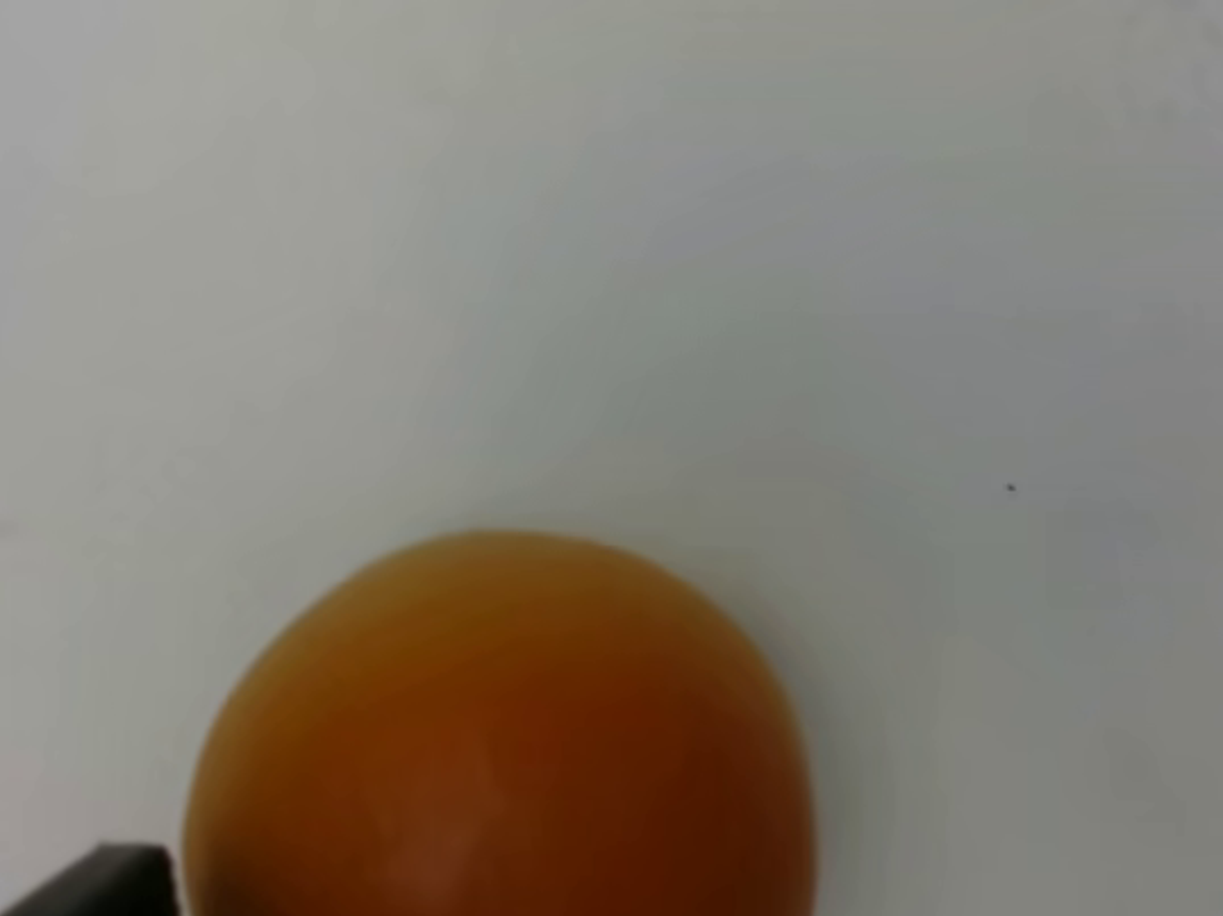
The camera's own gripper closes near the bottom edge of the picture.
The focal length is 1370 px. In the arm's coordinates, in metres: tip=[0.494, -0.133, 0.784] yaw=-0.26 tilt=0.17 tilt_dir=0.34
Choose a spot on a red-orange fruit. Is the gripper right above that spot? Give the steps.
Red-orange fruit: pixel (501, 805)
Spot straight below the gripper: (706, 884)
Gap right in the picture ≈ -0.018 m
Gap up in the picture ≈ 0.010 m
Picture right, in the arm's axes = (cos(yaw), sin(yaw)) = (cos(-0.26), sin(-0.26)) = (0.966, -0.257)
Picture up, in the arm's axes = (-sin(yaw), cos(yaw)) = (0.257, 0.966)
Move = gap right × picture right + gap up × picture up = -0.018 × (0.966, -0.257) + 0.010 × (0.257, 0.966) = (-0.015, 0.014) m
New position = tip + move = (0.494, -0.133) + (-0.015, 0.014) = (0.479, -0.119) m
Length of the move = √((-0.015)² + 0.014²) = 0.021 m
Lined up (within 0.02 m)? 0.021 ≥ 0.02, so no
